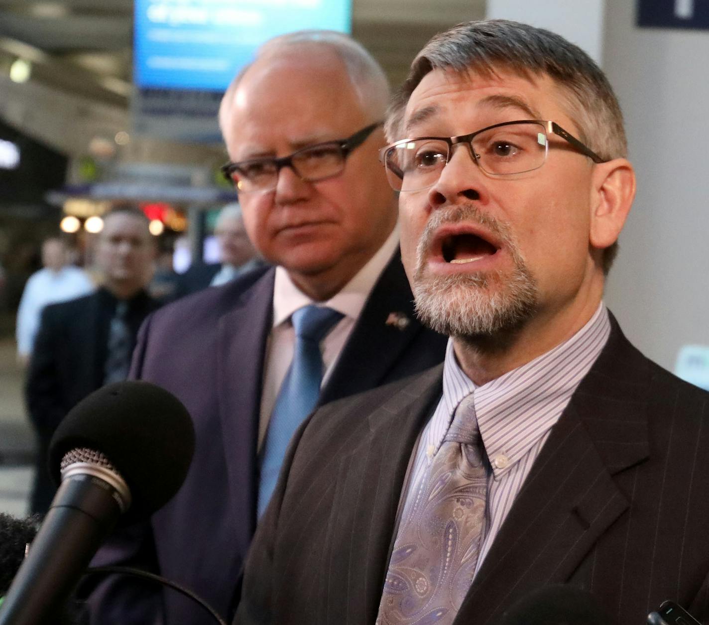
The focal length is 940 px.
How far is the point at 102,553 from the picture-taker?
2.01 metres

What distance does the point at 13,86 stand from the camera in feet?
54.1

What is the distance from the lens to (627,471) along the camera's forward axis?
4.46 ft

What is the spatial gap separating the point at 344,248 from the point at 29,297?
7.74 metres

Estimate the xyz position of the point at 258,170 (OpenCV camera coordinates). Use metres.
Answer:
(-0.21, -0.32, 2.10)

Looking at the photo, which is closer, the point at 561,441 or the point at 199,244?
the point at 561,441

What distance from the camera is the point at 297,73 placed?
2.11 meters

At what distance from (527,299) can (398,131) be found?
485 millimetres

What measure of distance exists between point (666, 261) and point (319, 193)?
1.23 m

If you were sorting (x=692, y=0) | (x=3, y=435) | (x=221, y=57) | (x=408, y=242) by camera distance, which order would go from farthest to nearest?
(x=3, y=435) > (x=221, y=57) > (x=692, y=0) > (x=408, y=242)

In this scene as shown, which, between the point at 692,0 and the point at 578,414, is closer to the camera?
the point at 578,414

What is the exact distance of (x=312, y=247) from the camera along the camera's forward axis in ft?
6.70

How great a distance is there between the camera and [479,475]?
1.43 metres

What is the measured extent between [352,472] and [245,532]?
394mm

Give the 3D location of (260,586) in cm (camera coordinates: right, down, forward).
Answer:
(-16, 47, 161)

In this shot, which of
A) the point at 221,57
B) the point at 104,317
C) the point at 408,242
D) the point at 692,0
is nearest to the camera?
the point at 408,242

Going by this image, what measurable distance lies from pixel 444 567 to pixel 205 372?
96 cm

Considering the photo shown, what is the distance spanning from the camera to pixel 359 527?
4.90 feet

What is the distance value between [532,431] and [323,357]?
0.73 m

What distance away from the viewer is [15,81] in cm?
1603

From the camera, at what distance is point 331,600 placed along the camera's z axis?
4.82ft

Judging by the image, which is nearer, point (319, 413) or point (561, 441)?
point (561, 441)

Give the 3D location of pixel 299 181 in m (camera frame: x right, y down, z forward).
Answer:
(-0.12, -0.29, 2.06)
